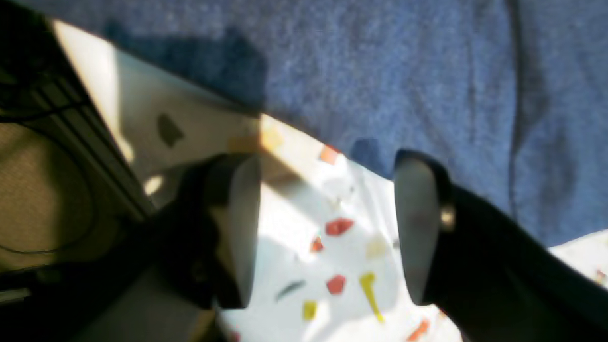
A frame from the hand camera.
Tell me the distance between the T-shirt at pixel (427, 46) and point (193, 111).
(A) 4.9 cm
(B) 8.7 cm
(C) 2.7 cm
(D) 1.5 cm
(B)
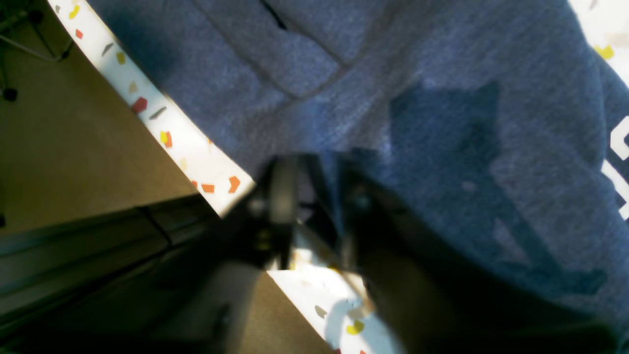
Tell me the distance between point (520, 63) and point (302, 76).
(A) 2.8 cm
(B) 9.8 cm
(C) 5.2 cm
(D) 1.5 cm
(B)
